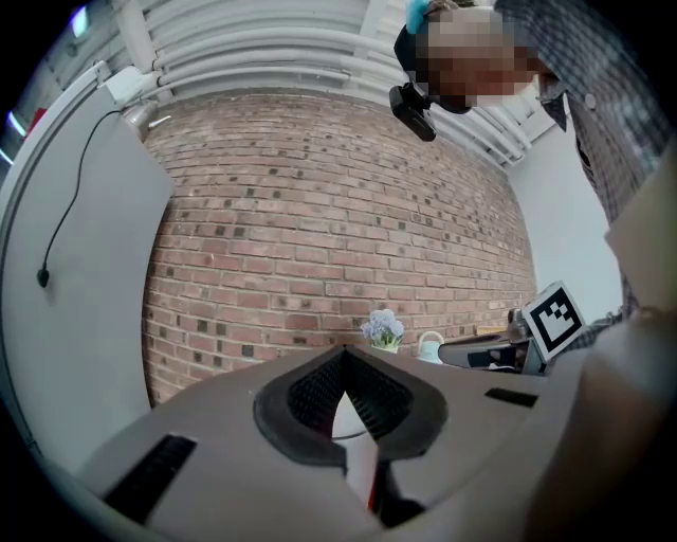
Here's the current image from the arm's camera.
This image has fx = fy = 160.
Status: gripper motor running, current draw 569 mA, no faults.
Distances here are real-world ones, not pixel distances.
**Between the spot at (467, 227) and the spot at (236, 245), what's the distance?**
113.8 centimetres.

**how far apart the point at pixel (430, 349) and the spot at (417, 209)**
61.2 centimetres.

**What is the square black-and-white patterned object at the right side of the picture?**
It is a fiducial marker, a printed tag with a blocky black-and-white pattern.

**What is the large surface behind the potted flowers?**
A brick wall

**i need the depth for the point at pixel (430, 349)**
46.0 centimetres.

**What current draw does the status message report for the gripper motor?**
569 mA

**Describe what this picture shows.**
A fisheye view past a gripper shows a brick wall under a white ceiling with pipes, some pale purple flowers, a patterned marker, and a person in a checked shirt leaning in from the right.

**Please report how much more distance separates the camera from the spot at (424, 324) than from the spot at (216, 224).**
9.5 centimetres.

